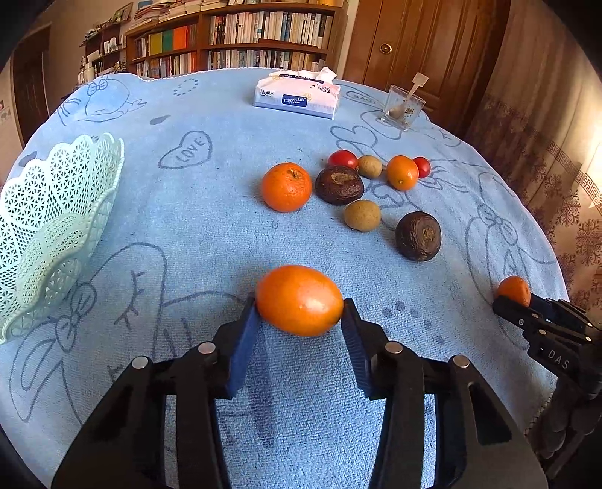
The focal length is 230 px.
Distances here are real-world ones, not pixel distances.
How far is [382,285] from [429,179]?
0.647 feet

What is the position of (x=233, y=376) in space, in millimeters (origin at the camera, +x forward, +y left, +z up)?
(67, 22, -44)

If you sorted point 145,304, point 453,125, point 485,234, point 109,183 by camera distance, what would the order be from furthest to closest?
point 453,125, point 485,234, point 109,183, point 145,304

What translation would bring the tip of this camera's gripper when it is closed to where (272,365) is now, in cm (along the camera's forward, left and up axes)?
(-2.4, 1.3, -2.6)

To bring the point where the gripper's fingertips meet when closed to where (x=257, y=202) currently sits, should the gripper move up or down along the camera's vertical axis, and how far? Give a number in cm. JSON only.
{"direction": "up", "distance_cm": 7.0}

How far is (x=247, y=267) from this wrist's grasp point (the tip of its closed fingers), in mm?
41

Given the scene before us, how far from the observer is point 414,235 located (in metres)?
0.158

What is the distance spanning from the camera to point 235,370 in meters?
0.070

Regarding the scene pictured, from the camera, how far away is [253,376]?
0.101m

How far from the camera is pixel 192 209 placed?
16.8cm

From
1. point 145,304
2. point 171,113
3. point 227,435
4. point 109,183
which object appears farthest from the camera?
point 171,113

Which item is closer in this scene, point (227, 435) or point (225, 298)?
point (227, 435)

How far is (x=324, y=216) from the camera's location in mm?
185

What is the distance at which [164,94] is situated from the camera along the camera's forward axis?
0.331 meters

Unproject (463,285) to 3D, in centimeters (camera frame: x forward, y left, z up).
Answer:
(16.1, -14.3, -3.4)

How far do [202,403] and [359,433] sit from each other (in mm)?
85

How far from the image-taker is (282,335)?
0.120 m

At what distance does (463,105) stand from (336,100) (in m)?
1.291

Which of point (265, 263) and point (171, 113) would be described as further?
point (171, 113)

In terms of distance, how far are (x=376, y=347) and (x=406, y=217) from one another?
0.121 m

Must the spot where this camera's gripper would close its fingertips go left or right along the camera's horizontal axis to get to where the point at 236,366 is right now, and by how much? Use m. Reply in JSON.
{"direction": "left", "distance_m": 0.022}

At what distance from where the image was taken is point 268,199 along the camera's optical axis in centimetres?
16.9

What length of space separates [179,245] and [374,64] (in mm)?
1439

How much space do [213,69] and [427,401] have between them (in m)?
1.692

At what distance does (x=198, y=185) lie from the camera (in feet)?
0.607

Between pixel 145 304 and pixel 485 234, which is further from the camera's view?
pixel 485 234

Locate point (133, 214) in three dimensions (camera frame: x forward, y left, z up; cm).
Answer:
(15.4, 13.5, 2.6)
